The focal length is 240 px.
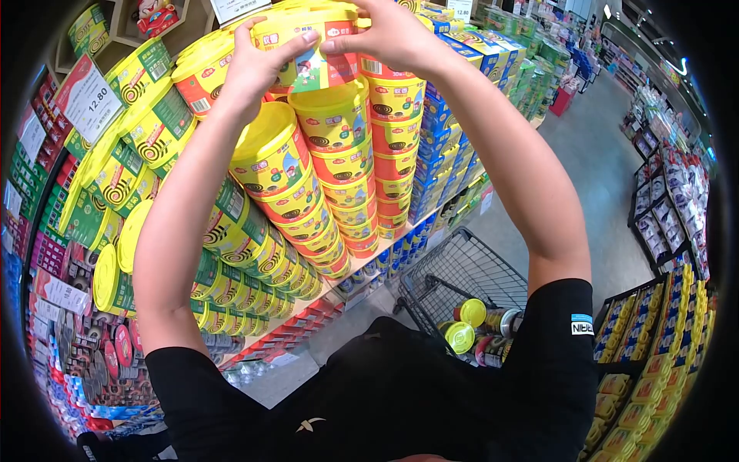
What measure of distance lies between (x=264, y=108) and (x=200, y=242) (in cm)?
23.8

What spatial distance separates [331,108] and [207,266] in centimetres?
37.9

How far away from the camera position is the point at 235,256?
0.415 meters

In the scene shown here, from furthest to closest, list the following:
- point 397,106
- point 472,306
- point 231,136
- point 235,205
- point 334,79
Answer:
point 472,306 → point 397,106 → point 235,205 → point 334,79 → point 231,136

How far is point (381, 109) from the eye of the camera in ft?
1.337

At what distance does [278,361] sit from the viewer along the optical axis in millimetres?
1104

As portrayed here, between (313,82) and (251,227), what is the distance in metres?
0.283

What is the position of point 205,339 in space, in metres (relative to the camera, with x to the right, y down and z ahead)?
(-0.502, 0.344, 0.569)

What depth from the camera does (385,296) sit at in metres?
1.544

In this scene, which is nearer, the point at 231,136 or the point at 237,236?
the point at 231,136

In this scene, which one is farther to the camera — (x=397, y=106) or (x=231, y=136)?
(x=397, y=106)

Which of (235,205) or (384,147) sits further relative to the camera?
(384,147)

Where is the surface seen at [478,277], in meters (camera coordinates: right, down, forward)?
(0.546, 0.218, 1.016)

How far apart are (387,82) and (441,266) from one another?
95.4 cm

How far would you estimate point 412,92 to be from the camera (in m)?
0.369

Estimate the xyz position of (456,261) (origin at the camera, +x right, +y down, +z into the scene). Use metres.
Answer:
(0.453, 0.145, 1.083)

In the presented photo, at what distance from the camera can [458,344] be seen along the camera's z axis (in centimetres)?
82.1

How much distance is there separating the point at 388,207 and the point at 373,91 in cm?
42.1

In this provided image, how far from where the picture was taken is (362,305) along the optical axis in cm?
150.0

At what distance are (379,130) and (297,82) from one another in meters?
0.257

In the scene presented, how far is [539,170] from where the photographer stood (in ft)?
0.554

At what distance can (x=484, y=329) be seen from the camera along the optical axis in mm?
952

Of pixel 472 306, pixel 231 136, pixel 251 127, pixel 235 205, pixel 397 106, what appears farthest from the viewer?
pixel 472 306
